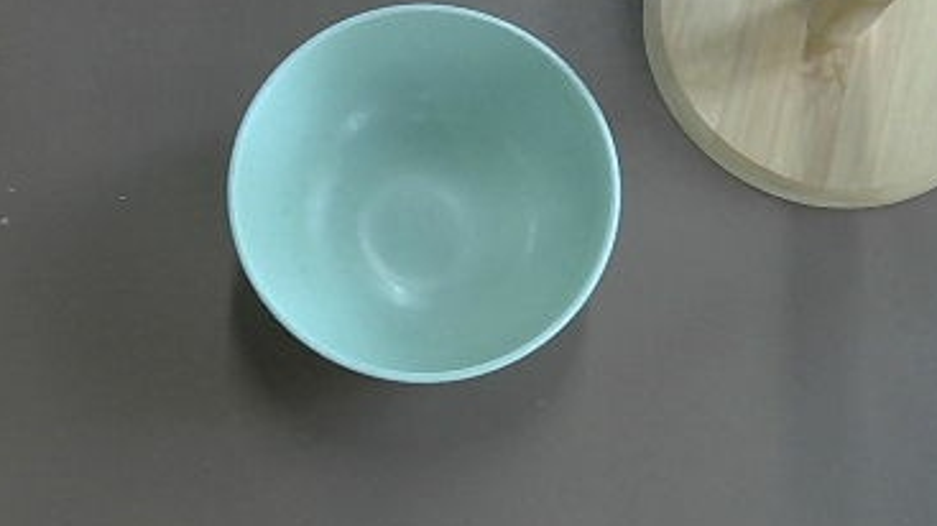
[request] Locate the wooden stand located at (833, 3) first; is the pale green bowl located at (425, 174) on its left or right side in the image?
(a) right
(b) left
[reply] b
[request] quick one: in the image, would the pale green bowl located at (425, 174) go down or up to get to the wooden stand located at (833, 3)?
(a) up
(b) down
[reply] a
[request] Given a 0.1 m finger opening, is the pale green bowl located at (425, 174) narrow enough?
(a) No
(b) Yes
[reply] a
